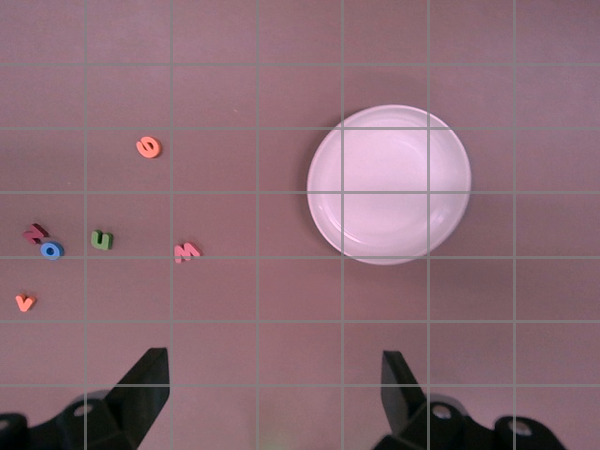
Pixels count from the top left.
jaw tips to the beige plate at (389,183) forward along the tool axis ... 307 mm
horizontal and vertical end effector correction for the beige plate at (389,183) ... right by 124 mm, up by 79 mm
